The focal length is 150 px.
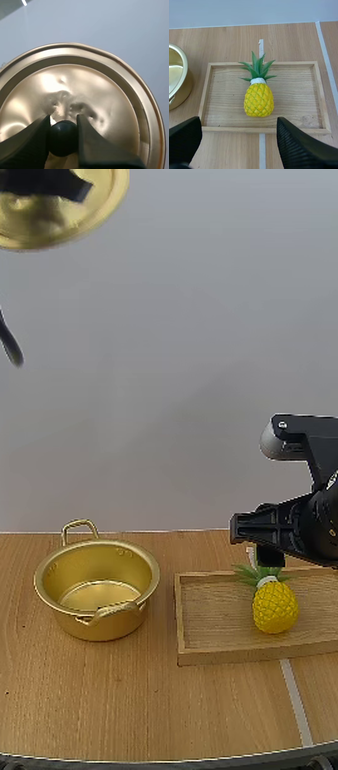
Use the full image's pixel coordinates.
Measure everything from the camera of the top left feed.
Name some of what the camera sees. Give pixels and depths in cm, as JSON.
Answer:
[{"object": "lid", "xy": [108, 103], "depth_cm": 14.3}]

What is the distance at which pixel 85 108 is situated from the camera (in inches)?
5.59

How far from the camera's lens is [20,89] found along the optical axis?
0.146 meters

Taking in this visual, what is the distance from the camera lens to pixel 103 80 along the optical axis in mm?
147

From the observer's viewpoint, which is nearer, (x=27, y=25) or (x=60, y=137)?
(x=60, y=137)

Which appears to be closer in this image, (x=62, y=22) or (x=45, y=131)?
(x=45, y=131)

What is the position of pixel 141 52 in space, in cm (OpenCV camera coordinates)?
(13.6, -7.7, 36.0)

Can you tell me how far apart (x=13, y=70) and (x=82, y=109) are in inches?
3.02

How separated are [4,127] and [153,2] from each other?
411 millimetres

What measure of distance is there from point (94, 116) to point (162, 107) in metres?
0.313

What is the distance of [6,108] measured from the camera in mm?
144

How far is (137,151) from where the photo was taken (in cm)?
13.7

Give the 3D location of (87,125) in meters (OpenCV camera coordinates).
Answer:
(0.002, 0.029, 0.105)

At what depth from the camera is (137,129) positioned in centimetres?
14.0

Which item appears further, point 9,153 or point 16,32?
point 16,32

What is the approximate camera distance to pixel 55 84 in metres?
0.146

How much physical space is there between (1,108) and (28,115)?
0.028 meters

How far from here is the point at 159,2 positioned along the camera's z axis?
1.194 ft
